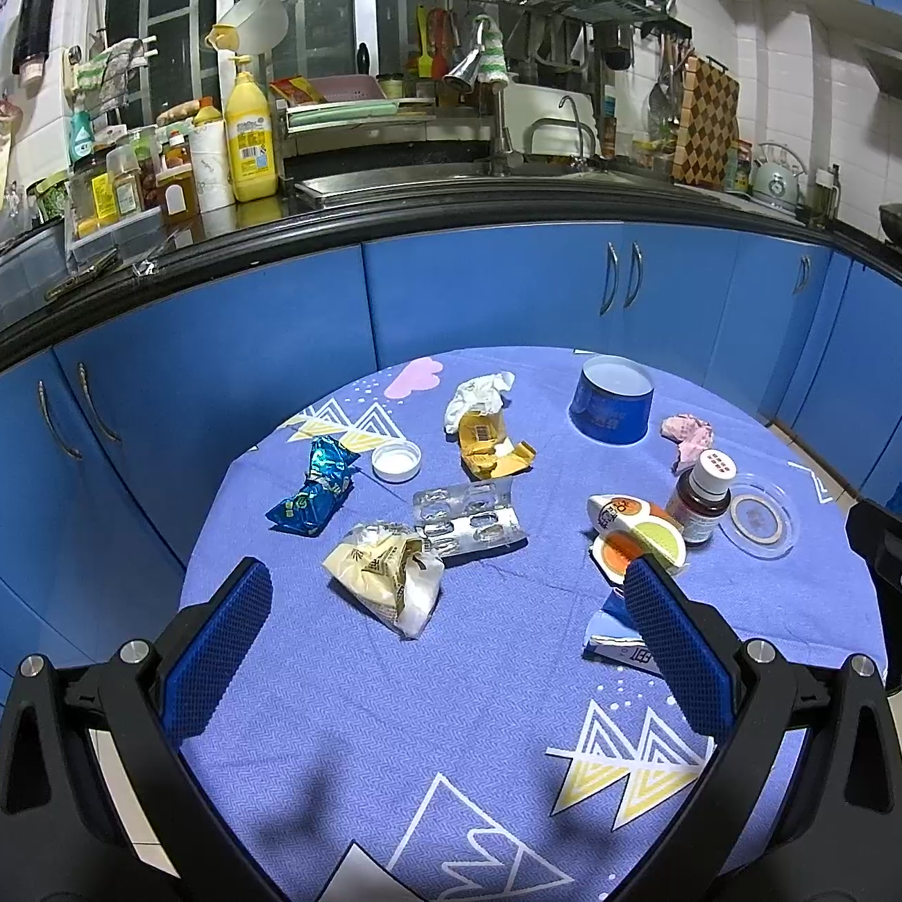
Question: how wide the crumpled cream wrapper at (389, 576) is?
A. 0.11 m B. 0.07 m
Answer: B

